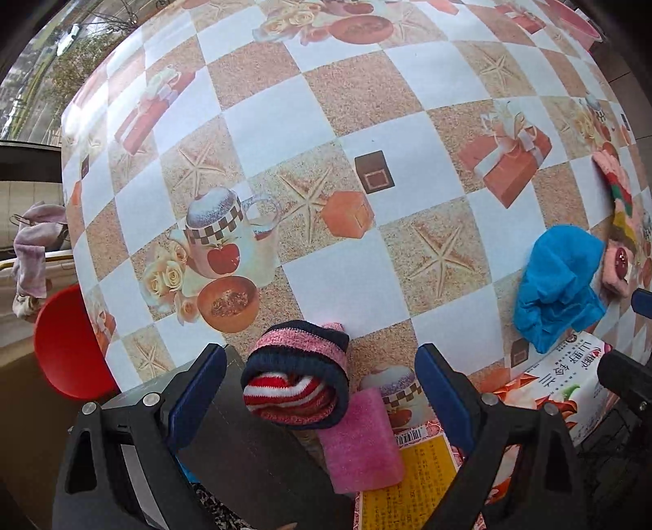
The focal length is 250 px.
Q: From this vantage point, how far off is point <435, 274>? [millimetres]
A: Depth: 149 millimetres.
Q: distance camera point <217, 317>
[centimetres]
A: I'd estimate 17 centimetres.
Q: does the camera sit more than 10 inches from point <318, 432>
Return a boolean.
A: false
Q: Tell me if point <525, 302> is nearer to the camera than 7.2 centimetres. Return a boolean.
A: false
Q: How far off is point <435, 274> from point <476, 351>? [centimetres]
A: It's about 7 centimetres.
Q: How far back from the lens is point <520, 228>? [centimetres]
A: I'd say 13 centimetres.
